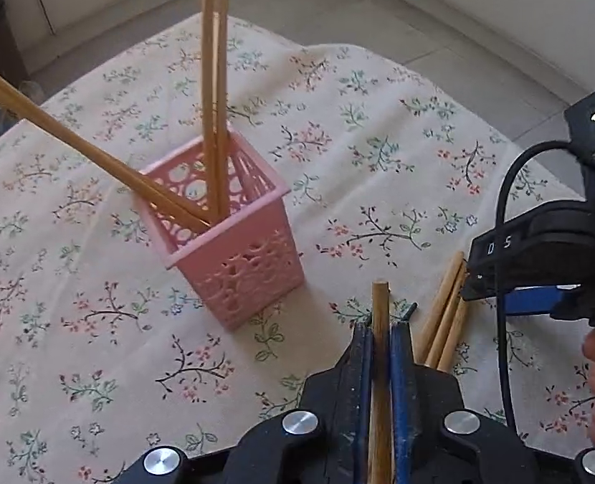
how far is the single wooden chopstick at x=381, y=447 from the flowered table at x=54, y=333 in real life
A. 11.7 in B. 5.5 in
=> A
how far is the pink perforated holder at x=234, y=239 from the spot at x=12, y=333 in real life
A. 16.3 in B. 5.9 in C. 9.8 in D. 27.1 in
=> C
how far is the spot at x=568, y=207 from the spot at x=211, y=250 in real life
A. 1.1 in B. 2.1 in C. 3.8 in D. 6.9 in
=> D
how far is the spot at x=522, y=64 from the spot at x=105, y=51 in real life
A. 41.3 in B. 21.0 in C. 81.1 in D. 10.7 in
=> A
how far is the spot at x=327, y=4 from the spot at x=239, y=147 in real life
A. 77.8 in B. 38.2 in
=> B
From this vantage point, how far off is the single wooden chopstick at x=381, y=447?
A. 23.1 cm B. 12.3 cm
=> B
